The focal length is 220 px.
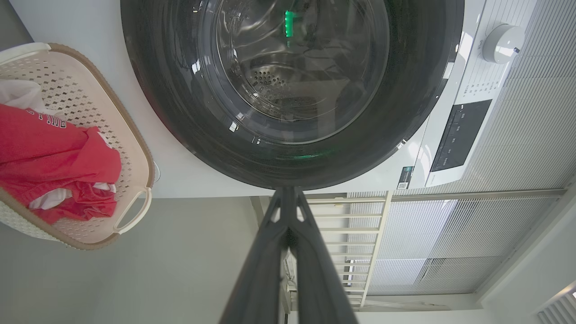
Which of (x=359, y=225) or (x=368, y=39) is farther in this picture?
(x=359, y=225)

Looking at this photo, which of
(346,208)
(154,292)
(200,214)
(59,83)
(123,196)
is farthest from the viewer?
(346,208)

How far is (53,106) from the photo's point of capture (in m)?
0.365

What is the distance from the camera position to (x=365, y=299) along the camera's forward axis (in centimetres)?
239.1

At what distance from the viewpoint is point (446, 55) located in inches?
12.42

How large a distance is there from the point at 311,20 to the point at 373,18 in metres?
0.099

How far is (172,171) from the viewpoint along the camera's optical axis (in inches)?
20.02

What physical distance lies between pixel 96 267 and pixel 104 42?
496 mm

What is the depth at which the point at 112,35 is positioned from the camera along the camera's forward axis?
1.213 feet

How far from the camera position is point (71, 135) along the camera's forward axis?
0.361 m

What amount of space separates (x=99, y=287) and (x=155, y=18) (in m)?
0.603

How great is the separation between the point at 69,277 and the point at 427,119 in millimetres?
786

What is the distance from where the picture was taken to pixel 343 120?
0.441 m

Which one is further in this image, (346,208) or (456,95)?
(346,208)

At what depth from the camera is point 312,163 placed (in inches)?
18.59

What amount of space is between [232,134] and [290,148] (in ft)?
0.411

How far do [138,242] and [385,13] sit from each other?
0.812 m

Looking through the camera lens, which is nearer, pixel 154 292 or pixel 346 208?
pixel 154 292

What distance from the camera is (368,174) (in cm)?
47.1

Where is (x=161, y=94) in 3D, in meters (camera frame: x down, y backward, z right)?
(-0.139, -0.384, -0.226)

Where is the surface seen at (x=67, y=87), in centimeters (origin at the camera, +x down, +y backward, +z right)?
(-14.9, -36.1, -38.6)

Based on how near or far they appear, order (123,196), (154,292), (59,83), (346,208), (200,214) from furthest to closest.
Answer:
(346,208) → (200,214) → (154,292) → (123,196) → (59,83)

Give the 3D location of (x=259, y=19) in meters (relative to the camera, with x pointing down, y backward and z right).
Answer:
(-0.258, -0.363, -0.048)
